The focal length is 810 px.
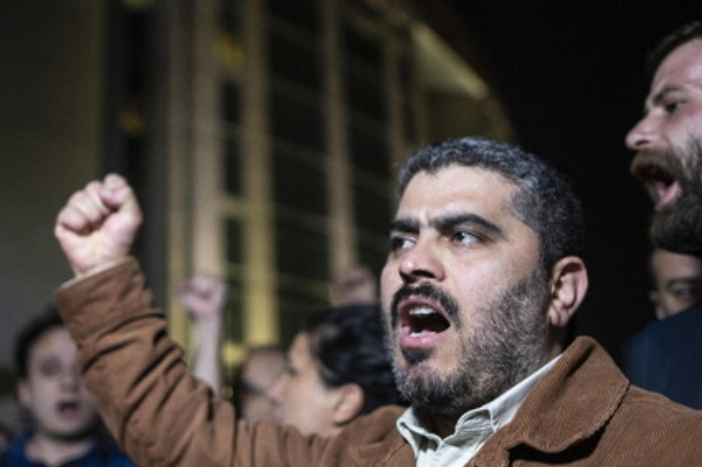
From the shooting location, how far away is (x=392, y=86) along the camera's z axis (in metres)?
20.7

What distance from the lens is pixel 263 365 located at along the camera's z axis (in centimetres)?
372

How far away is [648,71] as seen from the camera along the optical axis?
7.43 feet

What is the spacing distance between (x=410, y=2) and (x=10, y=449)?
20.5 metres

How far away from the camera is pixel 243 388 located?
375cm

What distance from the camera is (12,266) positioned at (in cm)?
1188

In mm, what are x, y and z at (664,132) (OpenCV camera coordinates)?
(709, -228, 1903)

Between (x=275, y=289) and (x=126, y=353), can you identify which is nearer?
(x=126, y=353)

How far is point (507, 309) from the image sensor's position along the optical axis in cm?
155

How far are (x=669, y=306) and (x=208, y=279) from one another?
162 cm

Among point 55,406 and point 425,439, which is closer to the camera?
point 425,439

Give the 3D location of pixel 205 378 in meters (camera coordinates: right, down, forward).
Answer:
(-0.53, 0.53, 2.90)

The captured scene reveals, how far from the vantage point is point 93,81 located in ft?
45.3

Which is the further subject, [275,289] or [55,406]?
[275,289]

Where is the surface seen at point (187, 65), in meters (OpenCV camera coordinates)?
(-3.47, -3.57, 16.95)

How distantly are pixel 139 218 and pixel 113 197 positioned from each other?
0.08 meters

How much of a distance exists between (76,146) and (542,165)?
41.2ft

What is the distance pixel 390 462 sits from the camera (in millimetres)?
1579

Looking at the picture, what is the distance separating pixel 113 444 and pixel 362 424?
2.13 metres

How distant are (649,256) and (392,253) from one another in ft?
4.46

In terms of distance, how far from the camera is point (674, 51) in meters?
2.01

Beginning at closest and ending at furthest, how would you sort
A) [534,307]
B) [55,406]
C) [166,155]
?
1. [534,307]
2. [55,406]
3. [166,155]

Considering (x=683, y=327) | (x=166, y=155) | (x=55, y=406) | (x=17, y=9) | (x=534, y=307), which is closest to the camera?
(x=534, y=307)
